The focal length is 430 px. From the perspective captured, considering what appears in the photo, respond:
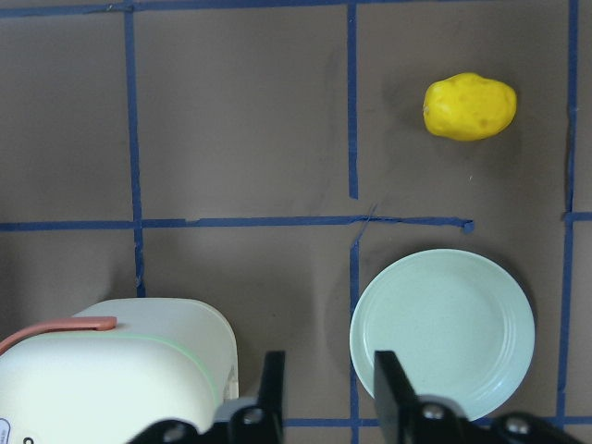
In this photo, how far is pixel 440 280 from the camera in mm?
473

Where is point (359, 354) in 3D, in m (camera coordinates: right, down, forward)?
(0.064, 0.150, 0.472)

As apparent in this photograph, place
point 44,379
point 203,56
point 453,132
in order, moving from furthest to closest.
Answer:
1. point 203,56
2. point 453,132
3. point 44,379

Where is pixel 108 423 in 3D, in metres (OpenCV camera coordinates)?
(-0.143, 0.152, 0.316)

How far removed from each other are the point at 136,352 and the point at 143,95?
283 millimetres

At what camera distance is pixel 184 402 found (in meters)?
0.319

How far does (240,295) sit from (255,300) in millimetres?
19

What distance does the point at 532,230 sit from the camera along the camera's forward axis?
474 mm

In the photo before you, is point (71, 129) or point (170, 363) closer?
point (170, 363)

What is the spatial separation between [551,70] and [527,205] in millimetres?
147

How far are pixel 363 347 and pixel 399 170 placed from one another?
20.0 cm

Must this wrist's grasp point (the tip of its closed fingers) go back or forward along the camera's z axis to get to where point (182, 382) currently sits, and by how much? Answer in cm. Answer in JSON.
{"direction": "forward", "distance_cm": 16.2}

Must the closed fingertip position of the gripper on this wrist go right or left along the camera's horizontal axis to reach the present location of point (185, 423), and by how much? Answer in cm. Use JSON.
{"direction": "left", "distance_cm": 4.0}

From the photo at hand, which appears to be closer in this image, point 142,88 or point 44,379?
point 44,379

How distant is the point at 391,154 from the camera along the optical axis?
47.0 centimetres

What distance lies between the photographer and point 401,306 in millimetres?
475

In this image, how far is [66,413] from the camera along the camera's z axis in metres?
0.316

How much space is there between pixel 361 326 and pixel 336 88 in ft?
0.864

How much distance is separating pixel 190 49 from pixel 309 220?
22.8 centimetres

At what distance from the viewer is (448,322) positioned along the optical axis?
1.569ft

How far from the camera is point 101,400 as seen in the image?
1.035 ft

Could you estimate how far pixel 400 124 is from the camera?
1.532ft

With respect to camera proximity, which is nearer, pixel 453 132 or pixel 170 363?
pixel 170 363

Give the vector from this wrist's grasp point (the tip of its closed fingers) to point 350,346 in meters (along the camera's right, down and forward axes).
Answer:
(0.045, 0.087, 0.332)

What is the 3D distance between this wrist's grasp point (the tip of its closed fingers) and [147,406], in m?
0.214

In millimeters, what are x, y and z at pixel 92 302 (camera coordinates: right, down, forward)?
(-243, 96, 495)

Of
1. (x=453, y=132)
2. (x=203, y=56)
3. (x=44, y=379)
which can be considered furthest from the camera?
(x=203, y=56)
